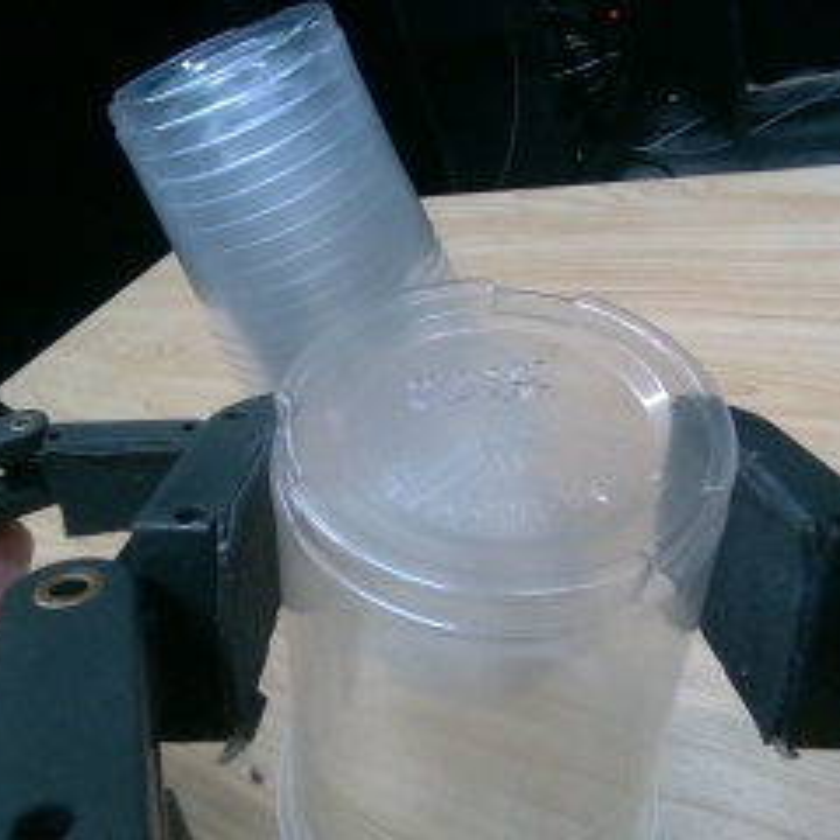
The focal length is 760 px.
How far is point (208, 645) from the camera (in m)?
0.074
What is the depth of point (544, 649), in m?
0.073
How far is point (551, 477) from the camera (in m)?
0.080
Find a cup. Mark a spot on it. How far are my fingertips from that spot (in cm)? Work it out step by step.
Where the fingertips would meet: at (465, 463), depth ≈ 11.2 cm
Cup: at (505, 442), depth ≈ 8.4 cm
Forward = object depth − fingertip depth = 8.4 − 11.2 = -2.8 cm
Right of the fingertips ≈ 0.2 cm
Down from the fingertips ≈ -0.4 cm
Total distance = √(forward² + right² + down²) = √((-2.8)² + 0.2² + (-0.4)²) = 2.8 cm
